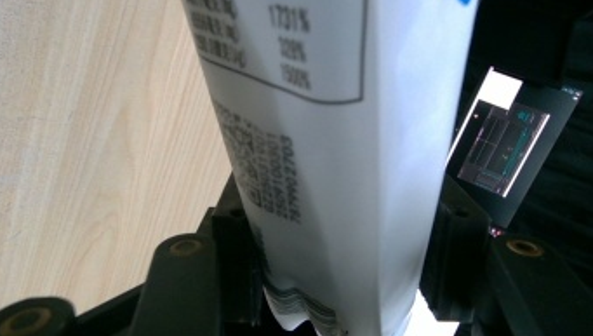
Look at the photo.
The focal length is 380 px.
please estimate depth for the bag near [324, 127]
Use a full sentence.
From the viewpoint of this photo, the bag near [324, 127] is 5.2 centimeters away.
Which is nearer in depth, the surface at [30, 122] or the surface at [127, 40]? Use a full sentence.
Of the surface at [30, 122] and the surface at [127, 40], the lower depth value goes to the surface at [30, 122].
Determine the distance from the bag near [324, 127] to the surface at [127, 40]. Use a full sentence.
The bag near [324, 127] and the surface at [127, 40] are 18.8 centimeters apart.
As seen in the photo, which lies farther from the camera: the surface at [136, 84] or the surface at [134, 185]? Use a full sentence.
In this photo, of the surface at [136, 84] and the surface at [134, 185], the more distant one is the surface at [134, 185].
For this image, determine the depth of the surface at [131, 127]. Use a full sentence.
The distance between the lens and the surface at [131, 127] is 23.1 centimeters.
